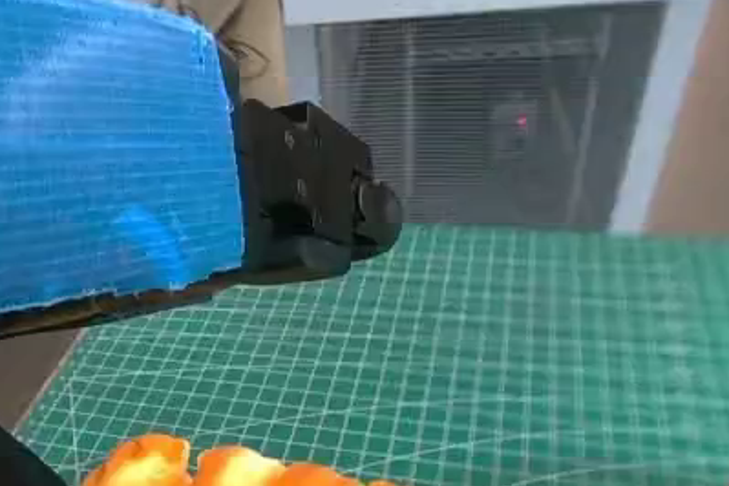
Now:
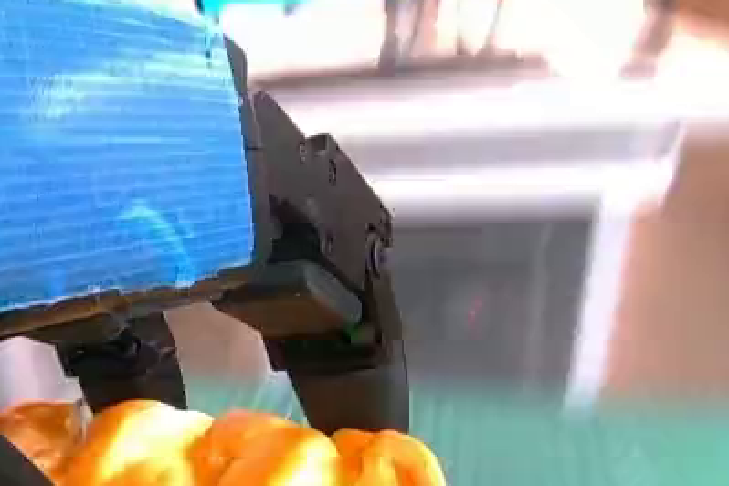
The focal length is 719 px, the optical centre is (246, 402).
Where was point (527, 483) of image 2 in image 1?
[570, 314]
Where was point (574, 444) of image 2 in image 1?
[621, 273]
